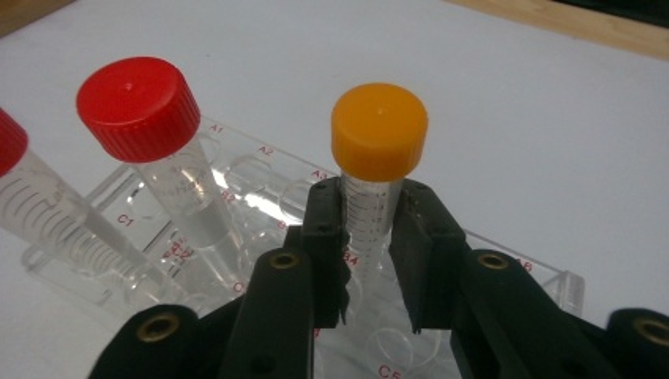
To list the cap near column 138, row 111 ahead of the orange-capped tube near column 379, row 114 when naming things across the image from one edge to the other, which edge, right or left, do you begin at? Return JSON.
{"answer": "left"}
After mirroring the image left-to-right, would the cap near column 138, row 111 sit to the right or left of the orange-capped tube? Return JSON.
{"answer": "right"}
